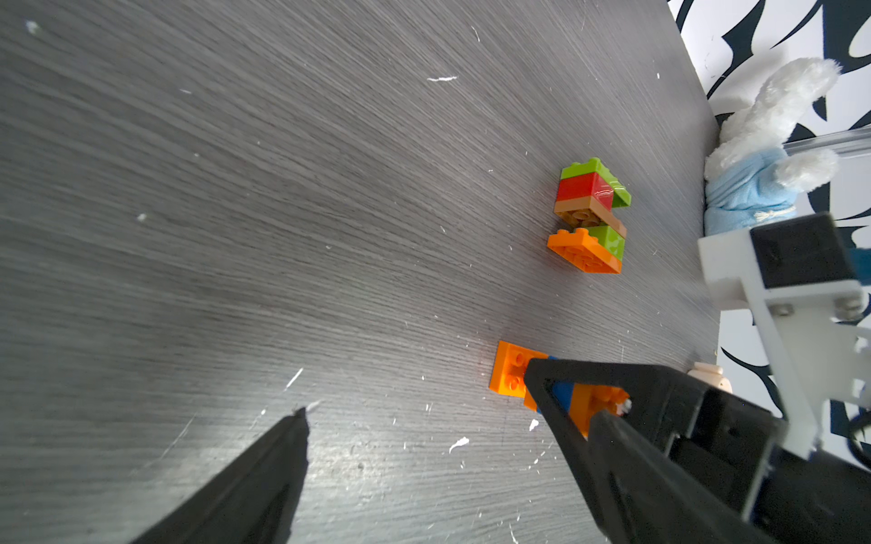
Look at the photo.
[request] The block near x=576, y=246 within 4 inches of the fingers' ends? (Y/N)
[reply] N
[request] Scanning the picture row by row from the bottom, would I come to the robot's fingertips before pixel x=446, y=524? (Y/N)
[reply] N.
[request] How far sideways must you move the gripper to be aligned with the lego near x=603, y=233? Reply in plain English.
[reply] Measured sideways from the fingers, the position of the lego near x=603, y=233 is 5 inches right.
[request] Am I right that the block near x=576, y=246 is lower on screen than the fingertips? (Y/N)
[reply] N.
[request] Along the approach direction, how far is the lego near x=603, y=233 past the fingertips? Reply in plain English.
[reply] The remaining forward travel before the fingers are even with the lego near x=603, y=233 is 7 inches.
